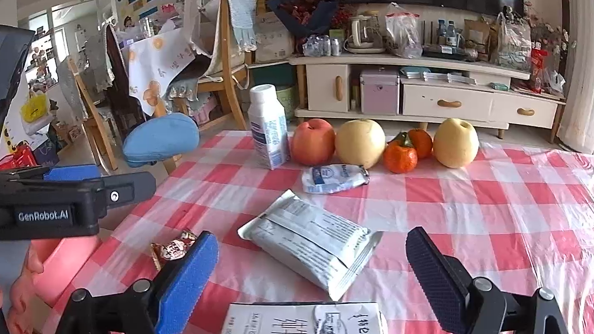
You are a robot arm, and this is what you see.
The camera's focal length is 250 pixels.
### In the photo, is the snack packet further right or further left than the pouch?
Left.

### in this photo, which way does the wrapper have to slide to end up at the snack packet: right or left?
Left.

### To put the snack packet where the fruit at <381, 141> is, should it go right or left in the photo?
Right.

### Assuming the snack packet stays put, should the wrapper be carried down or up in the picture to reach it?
Down.

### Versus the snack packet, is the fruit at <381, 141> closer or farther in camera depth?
Farther.

